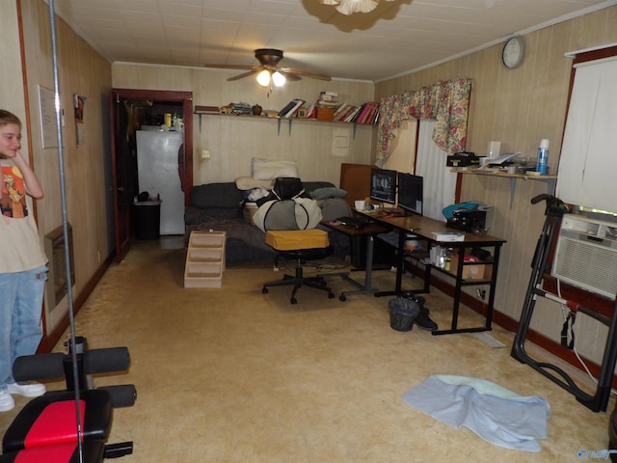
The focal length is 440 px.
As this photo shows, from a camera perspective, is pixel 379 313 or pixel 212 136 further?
pixel 212 136

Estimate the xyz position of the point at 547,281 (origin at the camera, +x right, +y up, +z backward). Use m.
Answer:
(1.79, -0.37, -3.26)

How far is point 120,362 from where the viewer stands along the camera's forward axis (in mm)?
1590

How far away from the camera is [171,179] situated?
6531mm

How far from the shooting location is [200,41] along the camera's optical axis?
4.34 m

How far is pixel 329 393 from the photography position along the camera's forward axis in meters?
2.63

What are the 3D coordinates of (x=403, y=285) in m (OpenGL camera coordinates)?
(1.03, -0.59, -4.73)

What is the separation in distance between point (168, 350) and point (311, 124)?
4.14m

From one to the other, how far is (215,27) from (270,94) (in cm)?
235

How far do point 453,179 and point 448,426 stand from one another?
2.80 meters

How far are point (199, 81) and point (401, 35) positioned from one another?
3.14 meters

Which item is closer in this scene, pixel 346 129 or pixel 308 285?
pixel 308 285

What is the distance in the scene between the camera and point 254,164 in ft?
20.0

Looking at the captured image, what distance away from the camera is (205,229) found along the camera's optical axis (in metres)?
5.09

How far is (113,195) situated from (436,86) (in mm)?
3868

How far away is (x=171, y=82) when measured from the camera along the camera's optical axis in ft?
19.0

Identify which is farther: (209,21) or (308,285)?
(308,285)

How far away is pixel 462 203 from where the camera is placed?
13.3 ft

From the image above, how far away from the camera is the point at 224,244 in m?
4.76

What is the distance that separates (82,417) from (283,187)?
13.9 ft

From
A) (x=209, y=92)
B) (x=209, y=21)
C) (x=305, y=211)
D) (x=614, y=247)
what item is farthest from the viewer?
(x=209, y=92)

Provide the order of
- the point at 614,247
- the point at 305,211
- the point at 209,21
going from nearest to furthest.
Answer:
the point at 614,247 → the point at 209,21 → the point at 305,211

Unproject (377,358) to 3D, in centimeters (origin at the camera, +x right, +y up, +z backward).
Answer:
(49, -90, -310)
